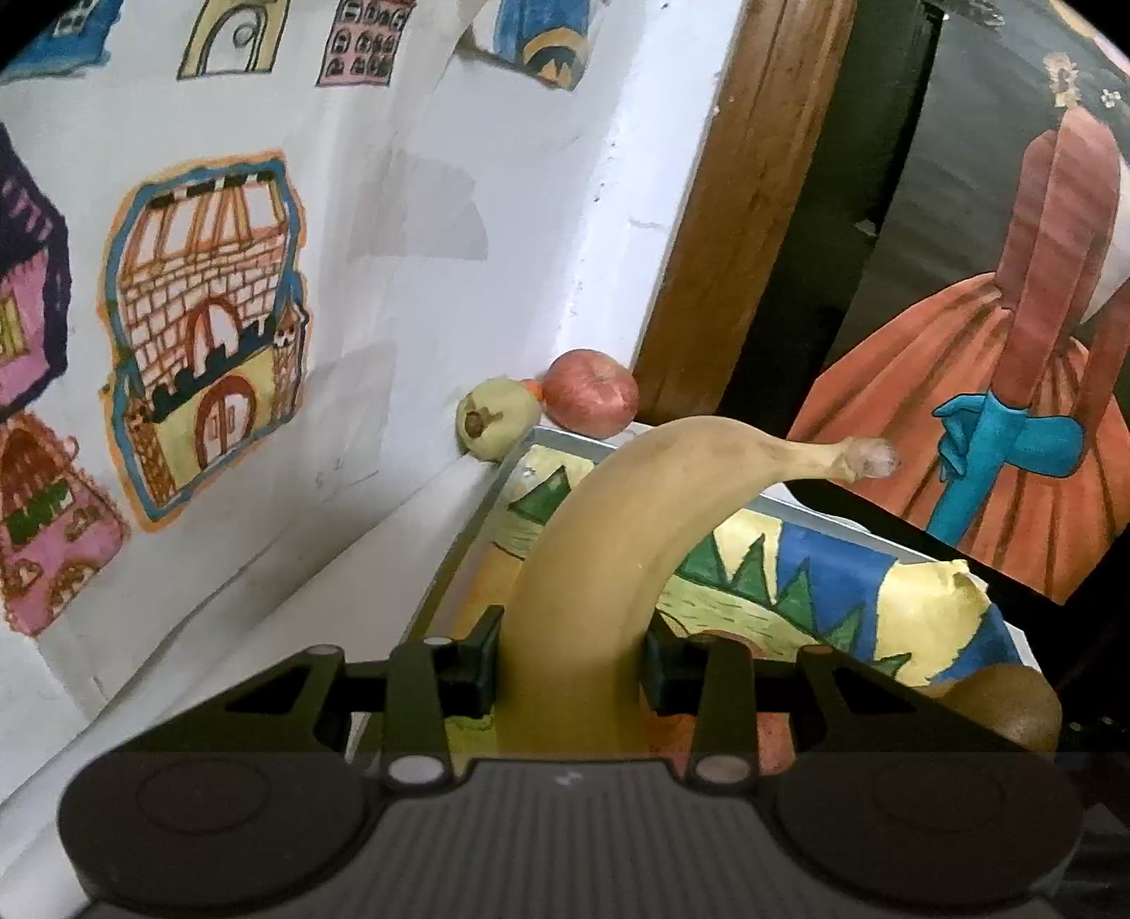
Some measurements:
Is the small greenish fruit located at (500,410) more than 1 inch in width?
Answer: yes
The banana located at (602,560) stays put; to reach it, must the small greenish fruit located at (500,410) move farther from the camera or closer to it?
Answer: closer
in the photo, does the small greenish fruit located at (500,410) have to go down or up to get to the banana?
Answer: down
